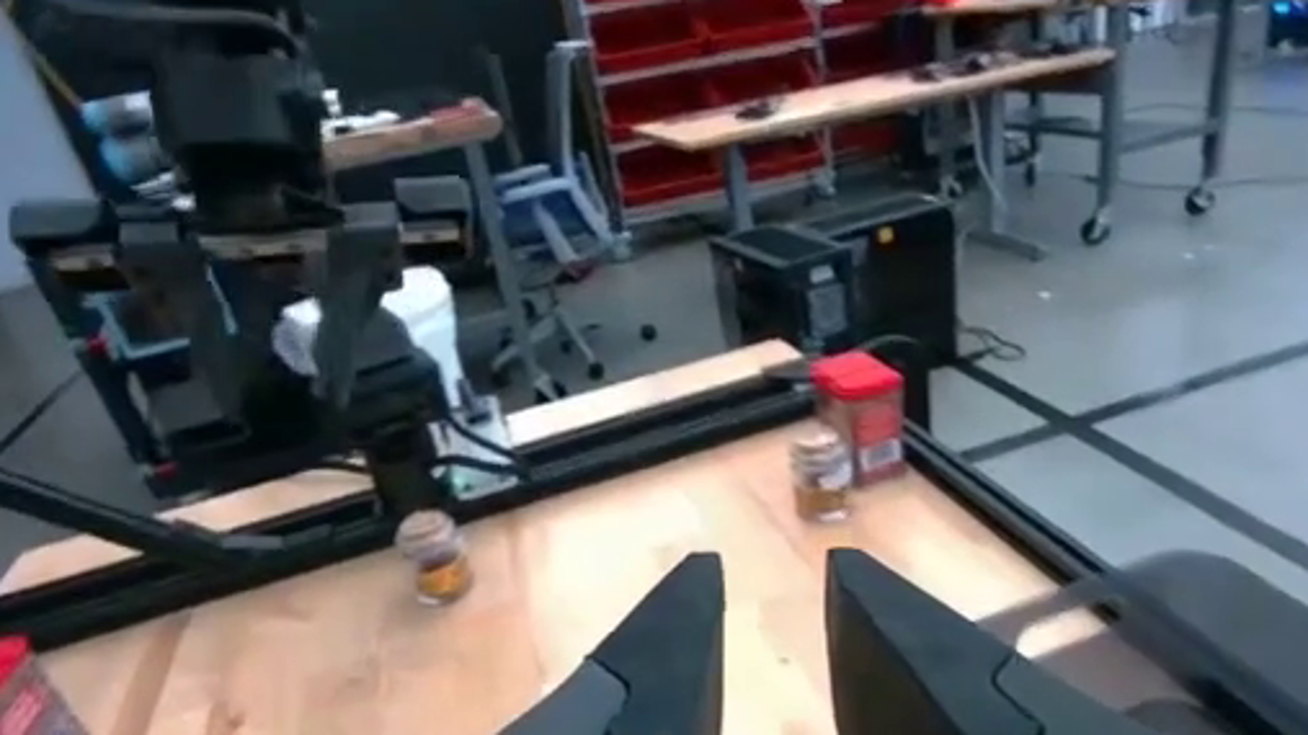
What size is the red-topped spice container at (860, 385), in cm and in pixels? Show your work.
Physical size ≈ 9.5 cm
Edges: (851, 351), (876, 478)
Apparent size = √((876 − 851)² + (478 − 351)²) = 129 px
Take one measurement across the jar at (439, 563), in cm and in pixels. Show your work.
Physical size ≈ 6.5 cm
Edges: (418, 512), (454, 600)
Apparent size = √((454 − 418)² + (600 − 512)²) = 95 px
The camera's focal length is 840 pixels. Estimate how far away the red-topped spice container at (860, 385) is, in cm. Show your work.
Depth = focal length × physical size / apparent size = 840 × 9.5 / 129 = 61.9 cm
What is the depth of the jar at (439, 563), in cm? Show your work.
Depth = focal length × physical size / apparent size = 840 × 6.5 / 95 = 57.5 cm
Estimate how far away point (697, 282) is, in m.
3.877
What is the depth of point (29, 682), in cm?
46.9
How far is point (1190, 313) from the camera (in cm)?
286.0
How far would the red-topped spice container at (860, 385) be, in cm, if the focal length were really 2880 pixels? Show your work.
Depth = focal length × physical size / apparent size = 2880 × 9.5 / 129 = 212.1 cm
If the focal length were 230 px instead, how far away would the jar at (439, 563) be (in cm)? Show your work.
Depth = focal length × physical size / apparent size = 230 × 6.5 / 95 = 15.7 cm
